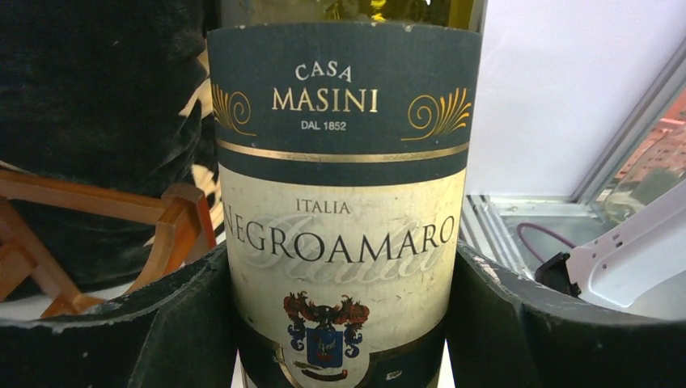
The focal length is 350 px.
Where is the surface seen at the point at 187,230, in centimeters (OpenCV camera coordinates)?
(-12.7, 2.8, 27.5)

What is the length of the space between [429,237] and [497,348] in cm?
3.1

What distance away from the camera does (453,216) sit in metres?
0.092

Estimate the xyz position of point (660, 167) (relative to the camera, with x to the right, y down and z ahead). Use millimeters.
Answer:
(574, -51, 636)

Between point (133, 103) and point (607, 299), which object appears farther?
point (607, 299)

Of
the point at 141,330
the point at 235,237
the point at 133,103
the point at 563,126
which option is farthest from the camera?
the point at 563,126

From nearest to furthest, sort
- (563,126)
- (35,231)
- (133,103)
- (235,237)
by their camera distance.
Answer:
(235,237), (133,103), (35,231), (563,126)

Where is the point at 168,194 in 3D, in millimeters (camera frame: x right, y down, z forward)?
(-138, -1, 267)

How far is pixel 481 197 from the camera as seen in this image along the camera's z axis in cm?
72.0

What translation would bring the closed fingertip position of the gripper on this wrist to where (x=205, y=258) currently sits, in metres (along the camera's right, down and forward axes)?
(-0.043, 0.001, -0.039)

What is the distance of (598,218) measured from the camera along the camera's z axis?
707 millimetres

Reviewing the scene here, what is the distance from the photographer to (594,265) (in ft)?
1.225

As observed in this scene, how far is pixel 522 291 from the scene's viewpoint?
0.083 metres

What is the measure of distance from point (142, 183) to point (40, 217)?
10.1 centimetres

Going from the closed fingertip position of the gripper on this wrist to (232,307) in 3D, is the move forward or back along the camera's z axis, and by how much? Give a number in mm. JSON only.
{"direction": "back", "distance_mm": 39}

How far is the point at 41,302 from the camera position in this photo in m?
0.440

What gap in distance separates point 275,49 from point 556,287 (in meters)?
0.447

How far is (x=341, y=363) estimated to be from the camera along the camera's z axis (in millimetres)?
89

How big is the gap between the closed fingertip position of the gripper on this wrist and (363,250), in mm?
70

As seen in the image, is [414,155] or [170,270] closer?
[414,155]

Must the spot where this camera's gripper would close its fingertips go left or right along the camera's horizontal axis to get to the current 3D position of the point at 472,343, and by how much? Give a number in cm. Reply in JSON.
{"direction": "right", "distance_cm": 3.8}

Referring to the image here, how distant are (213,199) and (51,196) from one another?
21.9 cm

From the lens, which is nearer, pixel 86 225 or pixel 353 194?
pixel 353 194

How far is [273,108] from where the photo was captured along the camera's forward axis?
0.074 metres

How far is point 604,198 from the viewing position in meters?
0.725

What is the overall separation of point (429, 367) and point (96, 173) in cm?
33.6

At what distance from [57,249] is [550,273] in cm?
57.1
